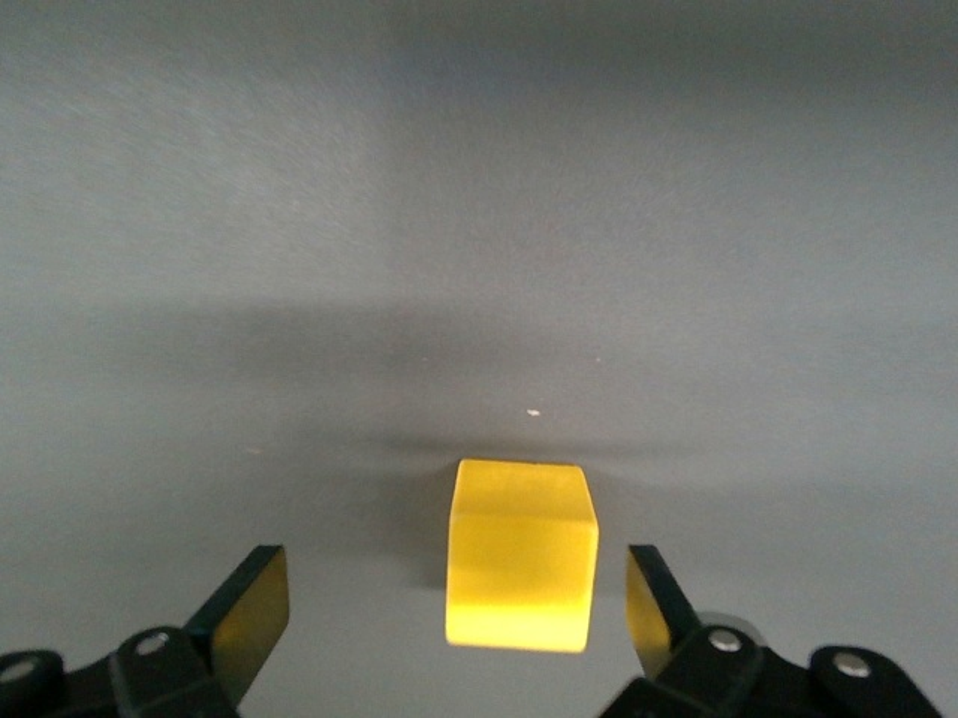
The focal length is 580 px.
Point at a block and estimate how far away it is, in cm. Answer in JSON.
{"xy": [520, 555], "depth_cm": 19.9}
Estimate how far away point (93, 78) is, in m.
0.211
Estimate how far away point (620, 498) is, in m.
0.245
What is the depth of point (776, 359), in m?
0.230
